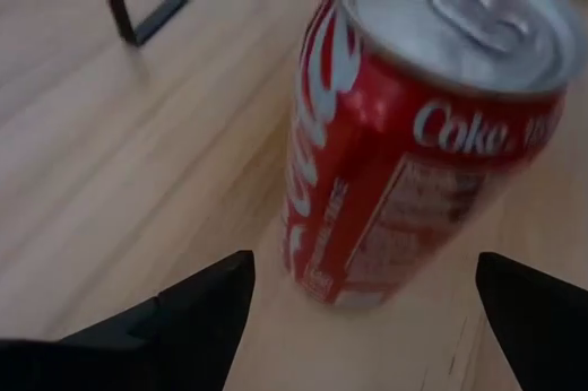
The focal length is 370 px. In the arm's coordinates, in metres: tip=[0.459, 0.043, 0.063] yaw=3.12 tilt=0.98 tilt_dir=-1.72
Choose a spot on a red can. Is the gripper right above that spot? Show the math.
Red can: at (432, 78)
Going straight down, the gripper lands at: (369, 270)
Gap right in the image ≈ -0.002 m
Gap up in the image ≈ 0.010 m
Image right, in the arm's axes = (cos(yaw), sin(yaw)) = (cos(3.12), sin(3.12)) = (-1.000, 0.022)
Image up, in the arm's axes = (-sin(yaw), cos(yaw)) = (-0.022, -1.000)
Move = gap right * image right + gap up * image up = -0.002 * (-1.000, 0.022) + 0.010 * (-0.022, -1.000) = (0.002, -0.010) m
Goal = tip + move = (0.459, 0.043) + (0.002, -0.010) = (0.461, 0.033) m
Length of the move = sqrt(0.002^2 + (-0.010)^2) = 0.010 m
Lined up (within 0.02 m)? 0.010 < 0.02, so yes
